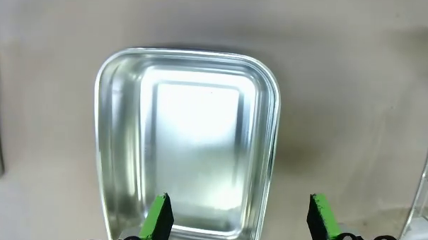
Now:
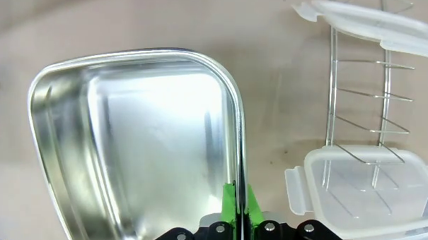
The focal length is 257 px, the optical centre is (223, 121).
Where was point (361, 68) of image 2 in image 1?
out of view
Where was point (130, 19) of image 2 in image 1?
[163, 8]
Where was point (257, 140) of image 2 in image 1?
[336, 209]
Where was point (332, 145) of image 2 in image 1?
[419, 216]
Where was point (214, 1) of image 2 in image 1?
out of view
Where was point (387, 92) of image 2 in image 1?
out of view
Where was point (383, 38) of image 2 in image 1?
out of view
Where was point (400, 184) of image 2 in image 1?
out of view
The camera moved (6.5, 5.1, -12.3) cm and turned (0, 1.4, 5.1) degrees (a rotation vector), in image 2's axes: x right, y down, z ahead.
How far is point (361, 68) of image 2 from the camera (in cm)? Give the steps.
Same point in image 1: out of view, so can't triangulate
Estimated depth ≈ 32.0 cm
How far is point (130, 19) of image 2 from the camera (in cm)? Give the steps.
Same point in image 1: (163, 8)
Lens distortion: too large to triangulate
Estimated depth ≈ 32.4 cm
